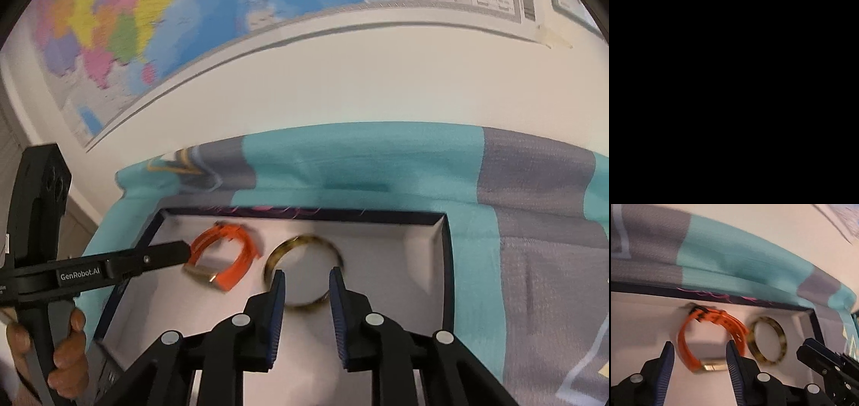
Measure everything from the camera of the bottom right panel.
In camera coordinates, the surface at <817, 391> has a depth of 7.1 cm.
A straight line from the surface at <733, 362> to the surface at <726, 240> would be 16.0 cm long.
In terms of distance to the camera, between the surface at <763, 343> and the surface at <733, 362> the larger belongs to the surface at <763, 343>.
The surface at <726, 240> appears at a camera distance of 21.0 cm.
